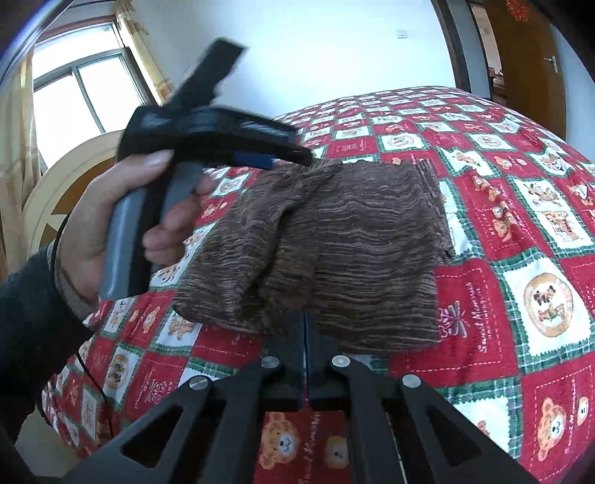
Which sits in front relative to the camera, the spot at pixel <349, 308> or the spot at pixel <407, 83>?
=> The spot at pixel <349, 308>
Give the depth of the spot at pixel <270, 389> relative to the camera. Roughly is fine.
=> About 72 millimeters
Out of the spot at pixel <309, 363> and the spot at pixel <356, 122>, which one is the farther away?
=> The spot at pixel <356, 122>
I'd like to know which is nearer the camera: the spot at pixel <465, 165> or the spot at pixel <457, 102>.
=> The spot at pixel <465, 165>
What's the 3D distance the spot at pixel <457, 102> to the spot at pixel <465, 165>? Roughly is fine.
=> About 525 millimeters
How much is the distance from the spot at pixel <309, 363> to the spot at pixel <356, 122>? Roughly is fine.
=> About 633 millimeters
